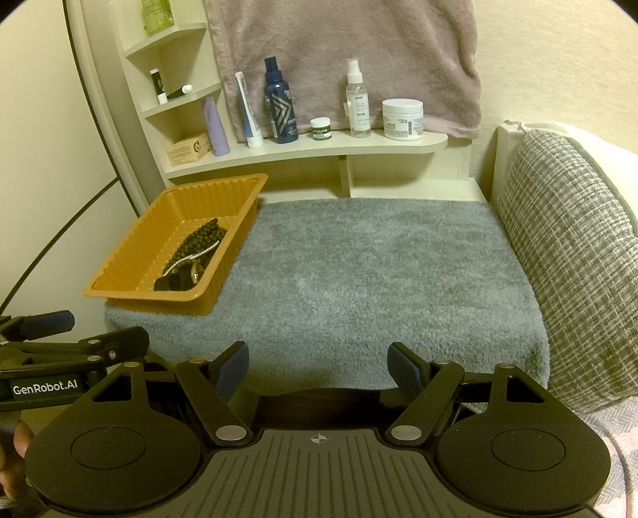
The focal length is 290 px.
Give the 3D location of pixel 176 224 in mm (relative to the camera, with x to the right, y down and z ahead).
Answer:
(-256, -93, 494)

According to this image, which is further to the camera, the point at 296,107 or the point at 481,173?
the point at 481,173

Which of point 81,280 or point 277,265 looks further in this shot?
point 81,280

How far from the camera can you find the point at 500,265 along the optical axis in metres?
0.32

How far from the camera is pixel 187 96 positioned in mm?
374

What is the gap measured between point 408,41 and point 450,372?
18.17 inches

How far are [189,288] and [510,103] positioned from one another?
23.76 inches

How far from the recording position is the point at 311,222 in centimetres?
44.1

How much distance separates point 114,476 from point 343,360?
256 mm

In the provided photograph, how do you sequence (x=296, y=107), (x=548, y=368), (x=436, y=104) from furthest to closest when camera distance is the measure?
(x=296, y=107)
(x=436, y=104)
(x=548, y=368)

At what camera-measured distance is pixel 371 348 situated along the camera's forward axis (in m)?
0.28

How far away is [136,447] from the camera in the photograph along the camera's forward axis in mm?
45

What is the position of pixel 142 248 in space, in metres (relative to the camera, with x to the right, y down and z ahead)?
(-0.279, -0.043, 0.419)

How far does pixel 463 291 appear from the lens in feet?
1.00

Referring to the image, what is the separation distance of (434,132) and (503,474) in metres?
0.49

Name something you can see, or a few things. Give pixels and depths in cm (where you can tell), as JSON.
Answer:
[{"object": "mauve towel", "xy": [343, 52], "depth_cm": 36.2}, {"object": "grey checked cushion", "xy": [574, 255]}, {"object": "cream shelf", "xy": [311, 150], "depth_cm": 42.2}]

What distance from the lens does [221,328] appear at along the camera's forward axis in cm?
32.5

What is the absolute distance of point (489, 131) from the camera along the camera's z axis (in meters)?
0.44
